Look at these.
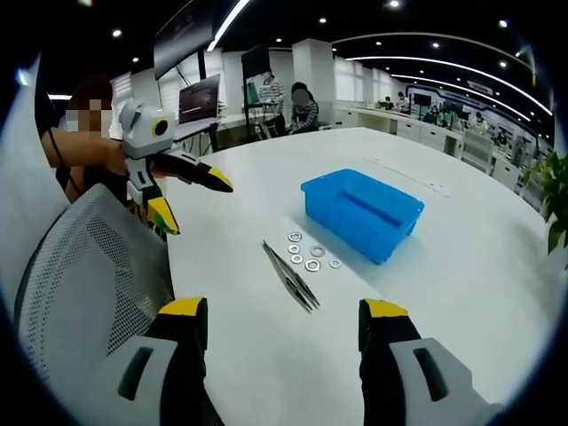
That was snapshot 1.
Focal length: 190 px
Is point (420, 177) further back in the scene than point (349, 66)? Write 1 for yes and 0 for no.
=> 0
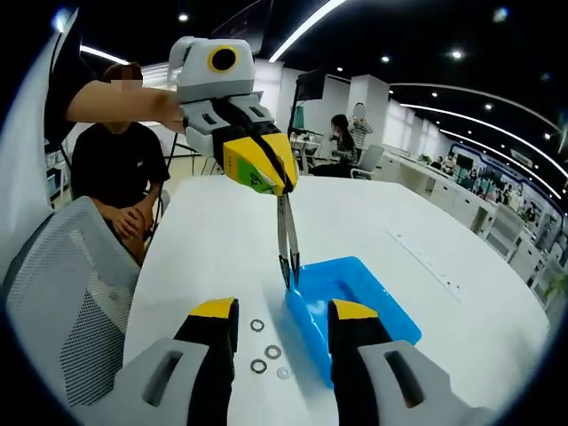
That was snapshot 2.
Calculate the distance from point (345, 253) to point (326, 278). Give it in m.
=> 0.11
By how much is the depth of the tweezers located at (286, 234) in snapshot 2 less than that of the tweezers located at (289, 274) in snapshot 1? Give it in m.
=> 0.08
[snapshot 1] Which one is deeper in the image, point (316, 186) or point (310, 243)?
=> point (316, 186)
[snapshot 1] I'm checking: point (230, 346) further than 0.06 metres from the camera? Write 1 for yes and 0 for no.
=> 1
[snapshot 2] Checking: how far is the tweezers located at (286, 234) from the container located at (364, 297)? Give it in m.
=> 0.19
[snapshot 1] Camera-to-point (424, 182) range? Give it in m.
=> 0.40
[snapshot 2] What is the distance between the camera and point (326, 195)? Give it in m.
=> 0.64
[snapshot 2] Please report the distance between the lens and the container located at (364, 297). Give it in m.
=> 0.24
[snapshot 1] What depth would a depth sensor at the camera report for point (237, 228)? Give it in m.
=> 0.29
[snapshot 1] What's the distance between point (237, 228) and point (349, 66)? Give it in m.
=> 6.02
